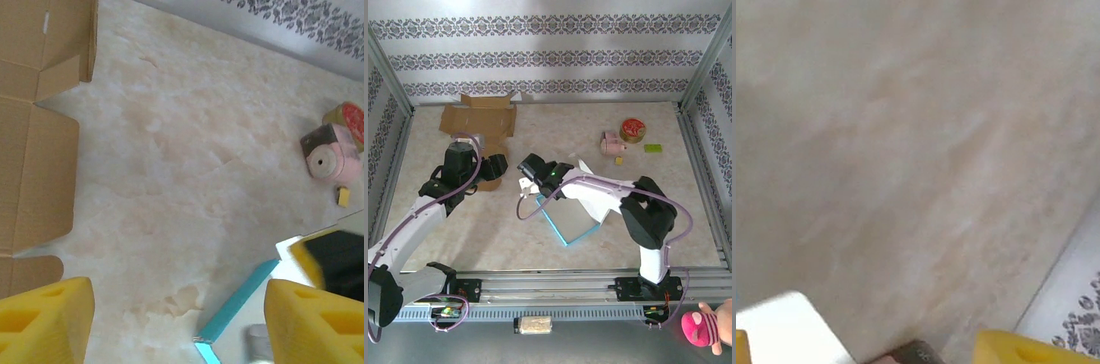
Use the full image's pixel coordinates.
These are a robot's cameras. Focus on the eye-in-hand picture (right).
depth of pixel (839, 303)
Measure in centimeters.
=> 26.9
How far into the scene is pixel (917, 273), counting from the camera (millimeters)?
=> 315
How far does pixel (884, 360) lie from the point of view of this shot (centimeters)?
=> 34.7
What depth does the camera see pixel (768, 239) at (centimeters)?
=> 19.9
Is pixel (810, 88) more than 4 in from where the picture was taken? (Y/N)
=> Y
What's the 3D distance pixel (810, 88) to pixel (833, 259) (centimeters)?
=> 10.0
